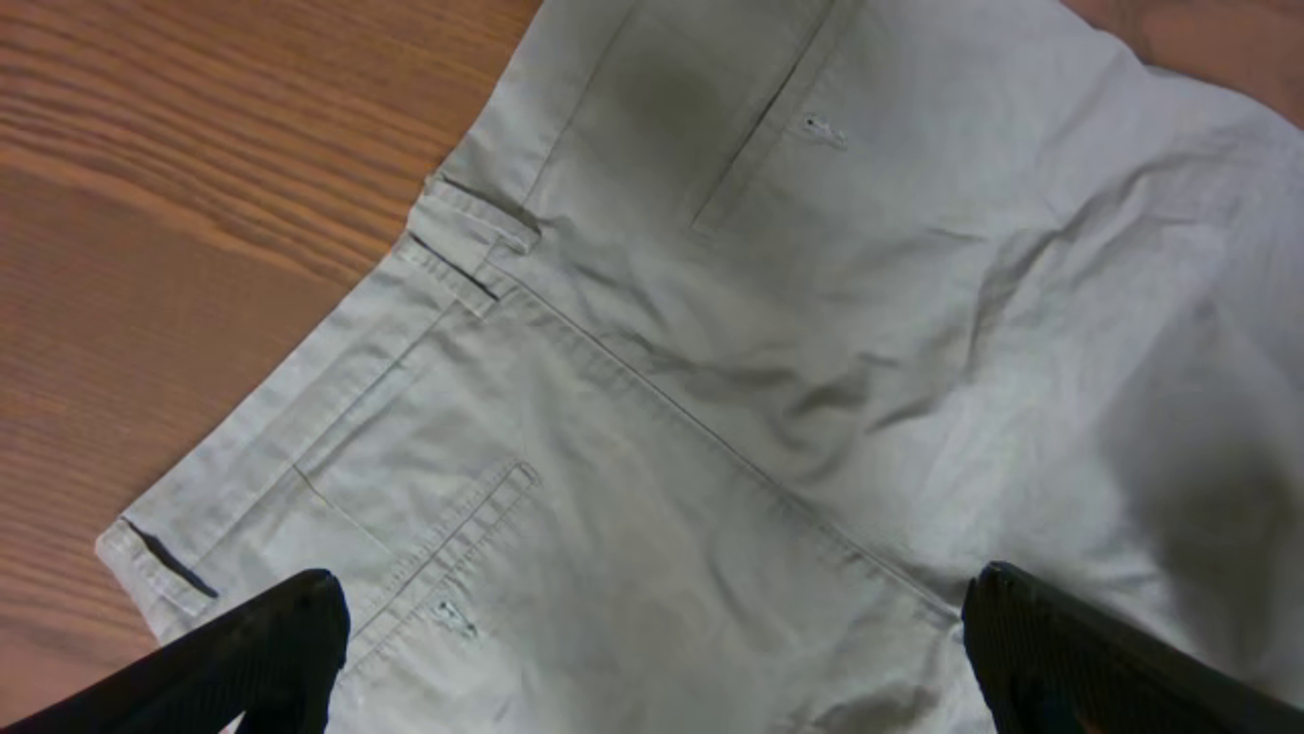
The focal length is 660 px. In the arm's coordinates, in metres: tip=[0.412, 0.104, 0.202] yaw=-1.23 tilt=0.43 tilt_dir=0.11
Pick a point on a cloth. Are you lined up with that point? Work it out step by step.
Cloth: pixel (818, 329)
Where the gripper would land: (607, 421)
Error right in the picture ≈ 0.098 m
Error up in the picture ≈ 0.044 m
Picture right, in the arm's axes = (cos(yaw), sin(yaw)) = (cos(-1.23), sin(-1.23)) = (0.334, -0.942)
Picture up, in the arm's axes = (-sin(yaw), cos(yaw)) = (0.942, 0.334)
Move = error right × picture right + error up × picture up = 0.098 × (0.334, -0.942) + 0.044 × (0.942, 0.334) = (0.074, -0.078) m
New position = tip + move = (0.412, 0.104) + (0.074, -0.078) = (0.486, 0.026) m
Length of the move = √(0.074² + (-0.078)²) = 0.108 m
Lined up (within 0.02 m)? 0.108 ≥ 0.02, so no
